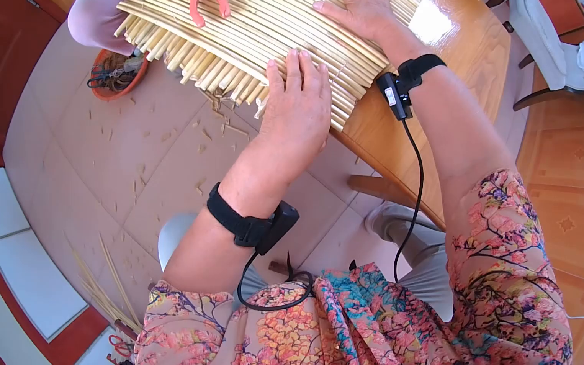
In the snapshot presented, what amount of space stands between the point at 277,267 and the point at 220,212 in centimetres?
58.5

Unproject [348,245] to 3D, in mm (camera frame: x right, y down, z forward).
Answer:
(195, 220, 782)

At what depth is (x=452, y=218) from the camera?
19.6 cm

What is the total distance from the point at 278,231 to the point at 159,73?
75.0 cm

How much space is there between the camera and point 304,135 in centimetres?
23.0

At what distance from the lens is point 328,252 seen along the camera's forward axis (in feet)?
2.60

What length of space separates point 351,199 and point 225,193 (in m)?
0.63

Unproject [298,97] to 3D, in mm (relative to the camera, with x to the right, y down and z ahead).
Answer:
(7, -91, 240)

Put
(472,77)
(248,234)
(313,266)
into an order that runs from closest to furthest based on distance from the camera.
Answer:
1. (248,234)
2. (472,77)
3. (313,266)

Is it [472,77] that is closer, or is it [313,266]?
[472,77]

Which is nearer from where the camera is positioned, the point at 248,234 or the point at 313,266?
the point at 248,234

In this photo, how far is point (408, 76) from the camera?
23.5 centimetres

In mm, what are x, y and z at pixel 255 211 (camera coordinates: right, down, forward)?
(-36, 29, 231)

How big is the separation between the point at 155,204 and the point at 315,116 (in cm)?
70.0

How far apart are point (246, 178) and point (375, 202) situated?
664 millimetres

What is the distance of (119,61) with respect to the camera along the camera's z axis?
0.62 metres

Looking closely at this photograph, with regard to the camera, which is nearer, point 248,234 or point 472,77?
point 248,234

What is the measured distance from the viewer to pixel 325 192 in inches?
37.30

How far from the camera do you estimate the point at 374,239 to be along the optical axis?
0.74 m

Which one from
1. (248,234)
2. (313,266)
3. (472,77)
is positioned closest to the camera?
(248,234)

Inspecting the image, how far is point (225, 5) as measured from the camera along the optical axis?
244 millimetres

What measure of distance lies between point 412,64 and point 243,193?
0.24 m

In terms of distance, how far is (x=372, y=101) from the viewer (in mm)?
312
